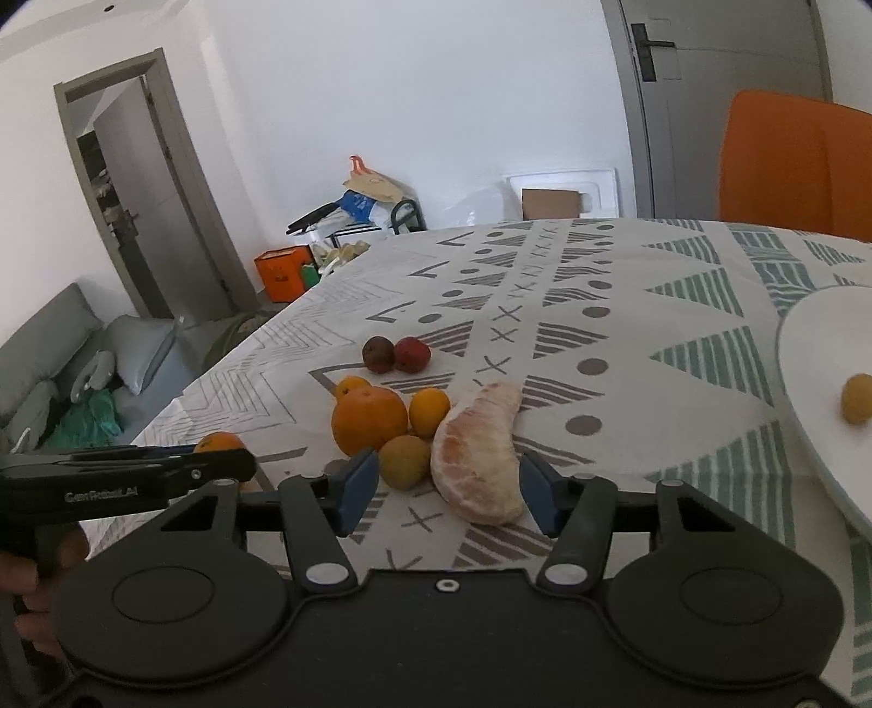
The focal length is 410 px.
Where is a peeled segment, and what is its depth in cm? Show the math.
Pixel: (473, 461)
Opposite edges: (432, 455), (515, 453)
Span in pixels = sqrt((515 - 432)^2 + (455 - 453)^2) = 83 px
Actual span: about 3.9 cm
Depth = focal length * actual span / span in pixels = 410 * 3.9 / 83 = 19.3 cm
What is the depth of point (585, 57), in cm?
113.2
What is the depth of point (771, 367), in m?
0.181
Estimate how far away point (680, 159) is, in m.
1.208
